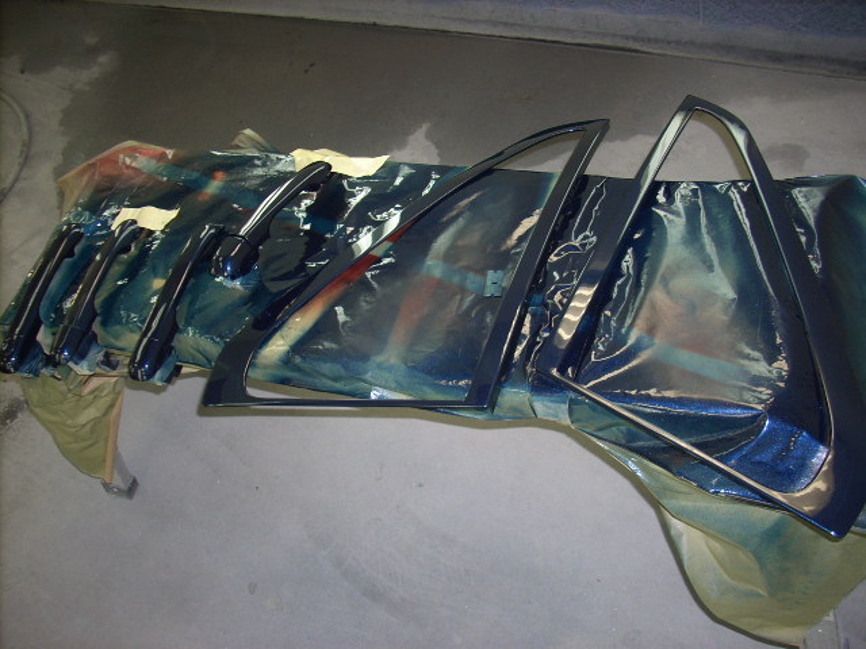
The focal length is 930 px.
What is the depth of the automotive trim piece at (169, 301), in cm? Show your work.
Edges: (209, 224), (138, 381)
True span ≈ 21.3 cm
Span in the image = √((209 − 138)² + (381 − 224)²) = 172 px
Distance = focal length × true span ÷ span in the image = 930 × 21.3 ÷ 172 = 115.2 cm
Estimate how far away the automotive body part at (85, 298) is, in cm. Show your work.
Edges: (129, 220), (63, 364)
True span ≈ 19.9 cm
Span in the image = √((129 − 63)² + (364 − 220)²) = 158 px
Distance = focal length × true span ÷ span in the image = 930 × 19.9 ÷ 158 = 117.1 cm
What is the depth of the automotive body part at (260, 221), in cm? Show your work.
Edges: (317, 161), (219, 276)
True span ≈ 20.0 cm
Span in the image = √((317 − 219)² + (276 − 161)²) = 151 px
Distance = focal length × true span ÷ span in the image = 930 × 20.0 ÷ 151 = 123.2 cm
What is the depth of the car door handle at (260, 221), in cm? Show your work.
Edges: (316, 161), (218, 276)
True span ≈ 20.0 cm
Span in the image = √((316 − 218)² + (276 − 161)²) = 151 px
Distance = focal length × true span ÷ span in the image = 930 × 20.0 ÷ 151 = 123.2 cm
